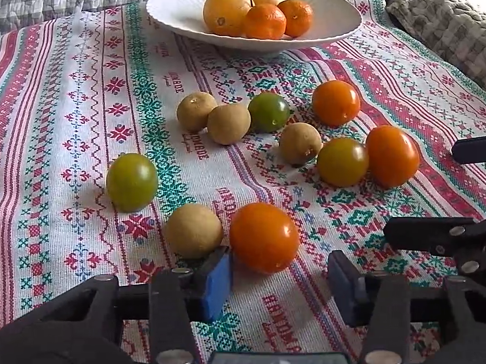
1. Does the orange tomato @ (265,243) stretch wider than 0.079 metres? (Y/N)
N
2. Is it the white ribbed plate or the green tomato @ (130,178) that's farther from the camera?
The white ribbed plate
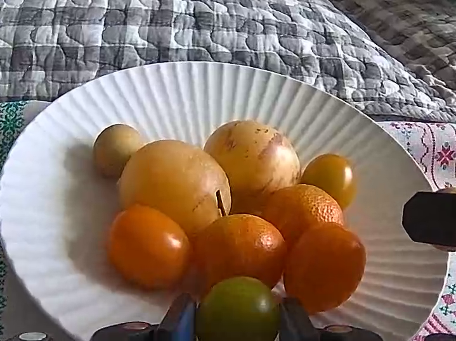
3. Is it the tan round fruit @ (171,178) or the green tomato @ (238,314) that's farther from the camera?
The tan round fruit
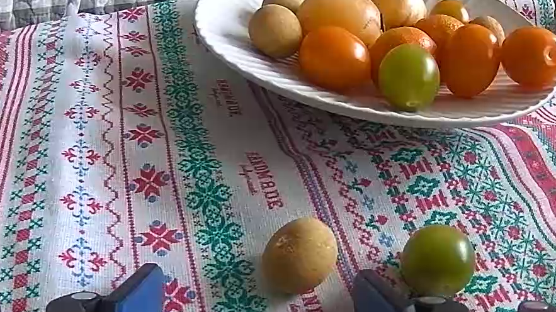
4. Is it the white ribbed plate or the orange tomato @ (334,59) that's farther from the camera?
The white ribbed plate
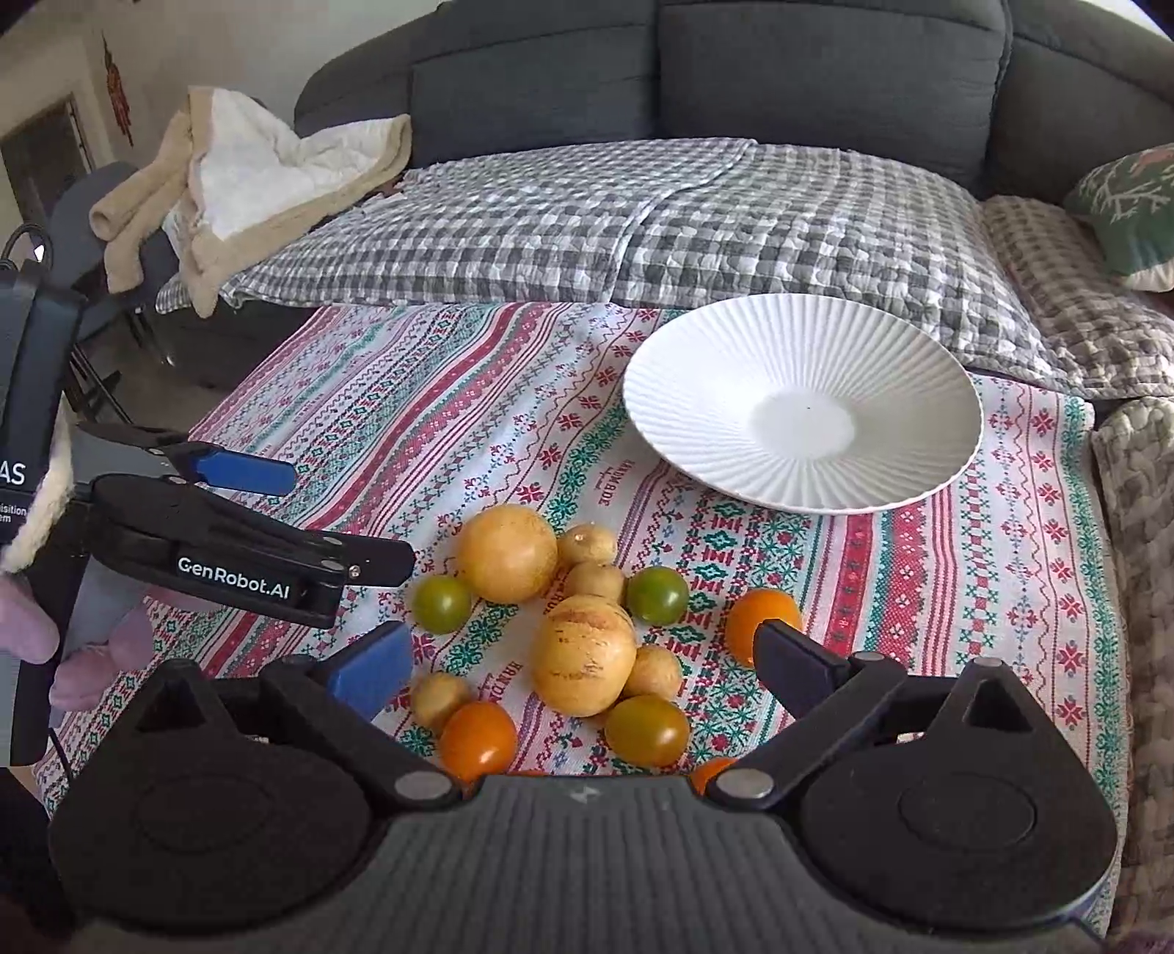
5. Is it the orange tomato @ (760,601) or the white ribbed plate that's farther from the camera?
The white ribbed plate
